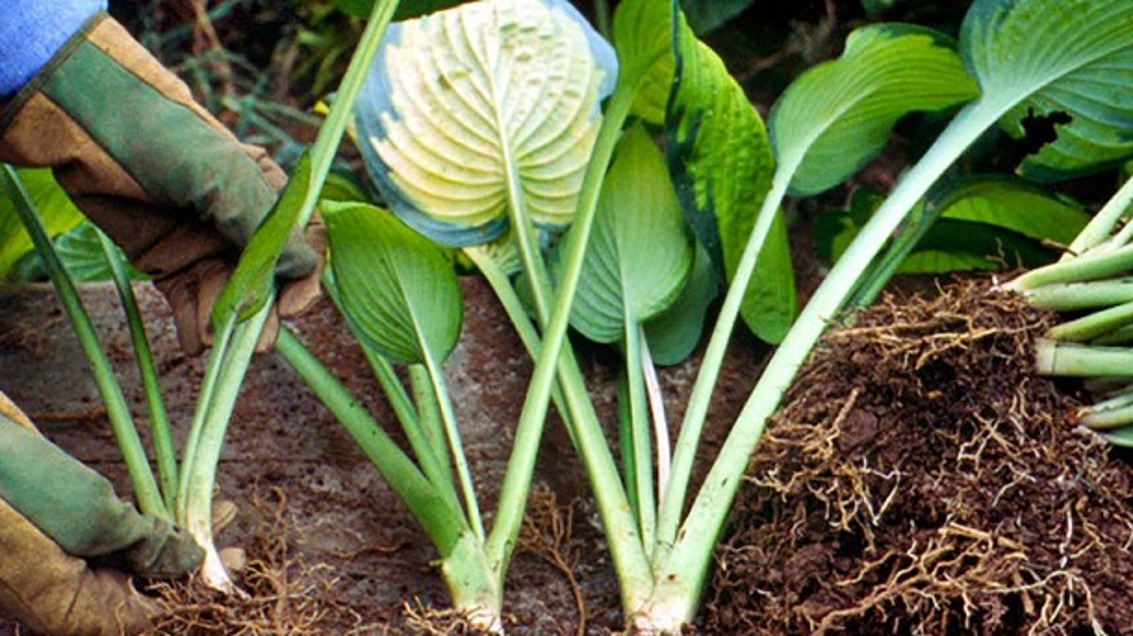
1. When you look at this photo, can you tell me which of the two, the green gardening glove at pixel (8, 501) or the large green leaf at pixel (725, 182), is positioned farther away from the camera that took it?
the large green leaf
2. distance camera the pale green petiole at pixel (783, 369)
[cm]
142.3 cm
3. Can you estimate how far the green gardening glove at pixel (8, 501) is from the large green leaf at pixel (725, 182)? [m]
0.507 m
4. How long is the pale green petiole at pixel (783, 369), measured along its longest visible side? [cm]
38.4 cm
